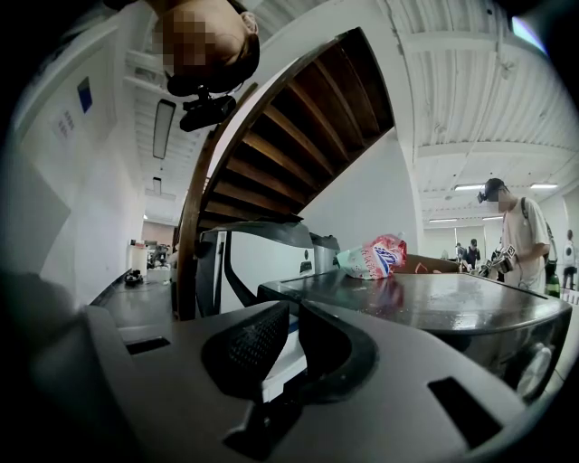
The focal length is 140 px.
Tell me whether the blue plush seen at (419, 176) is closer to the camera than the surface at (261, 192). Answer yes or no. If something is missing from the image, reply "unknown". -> unknown
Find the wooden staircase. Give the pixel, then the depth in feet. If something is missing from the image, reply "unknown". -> (289, 136), 3.8 feet
